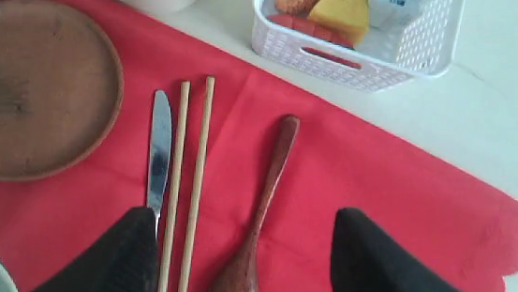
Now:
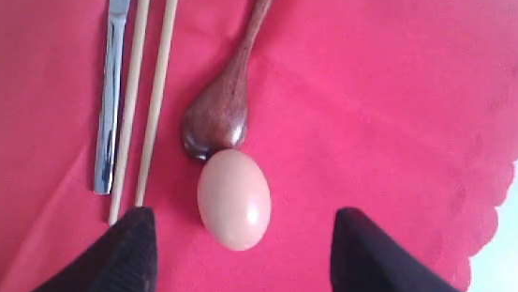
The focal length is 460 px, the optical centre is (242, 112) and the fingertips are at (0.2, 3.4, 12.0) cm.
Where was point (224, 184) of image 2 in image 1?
out of view
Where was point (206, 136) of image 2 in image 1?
out of view
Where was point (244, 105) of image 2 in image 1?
[255, 284]
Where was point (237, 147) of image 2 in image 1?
out of view
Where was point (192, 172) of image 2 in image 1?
out of view
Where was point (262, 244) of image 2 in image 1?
out of view
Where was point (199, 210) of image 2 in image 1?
out of view
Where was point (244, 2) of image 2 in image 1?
[252, 195]
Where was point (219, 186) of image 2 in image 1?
out of view
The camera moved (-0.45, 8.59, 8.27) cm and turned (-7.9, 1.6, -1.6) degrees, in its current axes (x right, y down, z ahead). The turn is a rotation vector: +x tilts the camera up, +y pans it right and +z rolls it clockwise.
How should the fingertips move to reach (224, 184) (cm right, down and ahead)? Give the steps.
Same point in image 1: out of view, so can't triangulate
Depth ≈ 25.5 cm
Right of the camera = (x − centre x) × depth / focal length = (224 − 242) × 25.5 / 460 = -1.0 cm
Down from the camera = (y − centre y) × depth / focal length = (184 − 112) × 25.5 / 460 = 4.0 cm
From the fingertips = (right, down, depth) − fingertips = (-1.0, 4.0, 25.5) − (0.2, 3.4, 12.0) = (-1.2, 0.6, 13.5) cm
Between the fingers? no
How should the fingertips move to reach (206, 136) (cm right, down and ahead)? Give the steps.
Same point in image 1: out of view, so can't triangulate
Depth ≈ 27.9 cm
Right of the camera = (x − centre x) × depth / focal length = (206 − 242) × 27.9 / 460 = -2.2 cm
Down from the camera = (y − centre y) × depth / focal length = (136 − 112) × 27.9 / 460 = 1.5 cm
From the fingertips = (right, down, depth) − fingertips = (-2.2, 1.5, 27.9) − (0.2, 3.4, 12.0) = (-2.4, -1.9, 15.9) cm
Between the fingers? no
